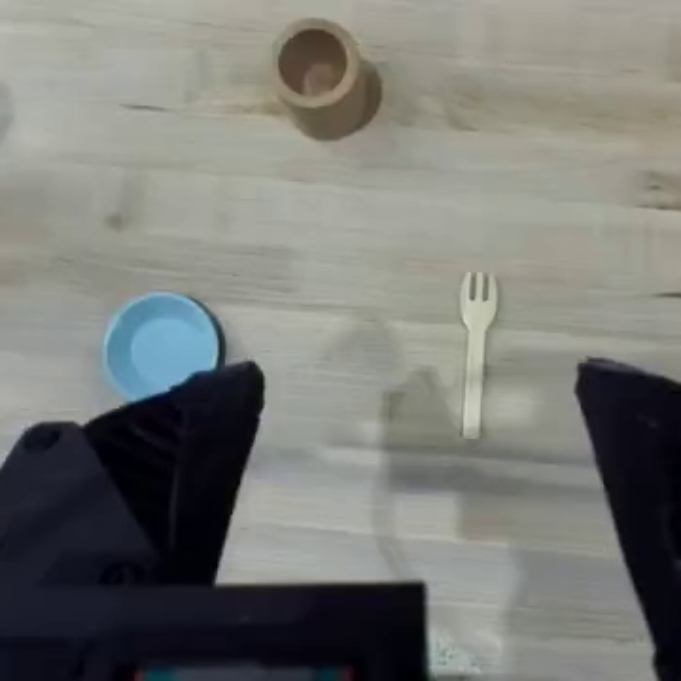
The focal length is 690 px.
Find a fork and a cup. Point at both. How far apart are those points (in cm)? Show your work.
Fork: at (475, 356), depth ≈ 47.0 cm
Cup: at (320, 70), depth ≈ 46.7 cm
Offset in the image plane ≈ 22.0 cm
Depth offset = 47.0 − 46.7 = 0.3 cm
Straight-line distance = √(offset in the image plane² + depth offset²) = √(22.0² + 0.3²) = 22.0 cm
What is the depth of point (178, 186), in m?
0.49
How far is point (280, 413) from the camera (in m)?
0.47
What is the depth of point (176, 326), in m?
0.48
